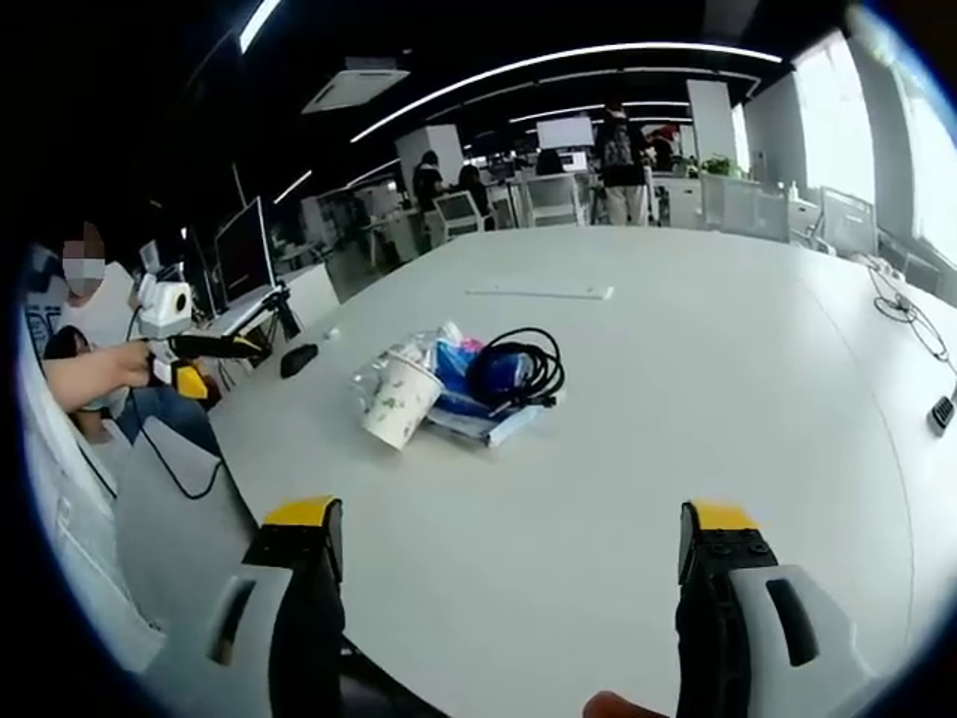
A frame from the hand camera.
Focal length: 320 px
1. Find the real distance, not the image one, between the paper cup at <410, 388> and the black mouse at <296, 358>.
406 millimeters
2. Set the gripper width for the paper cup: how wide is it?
53 millimeters
